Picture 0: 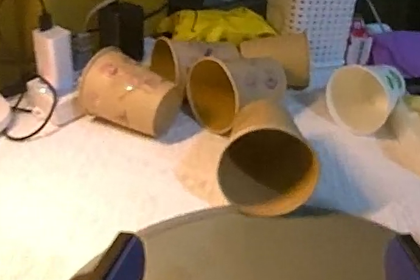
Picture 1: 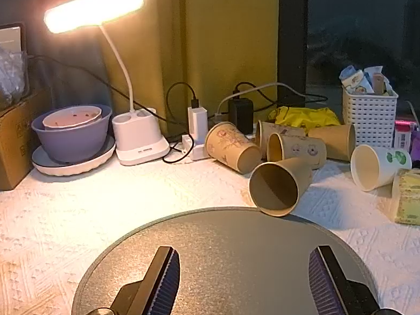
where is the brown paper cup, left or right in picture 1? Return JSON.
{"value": "right"}
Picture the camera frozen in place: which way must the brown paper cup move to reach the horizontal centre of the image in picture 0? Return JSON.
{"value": "right"}
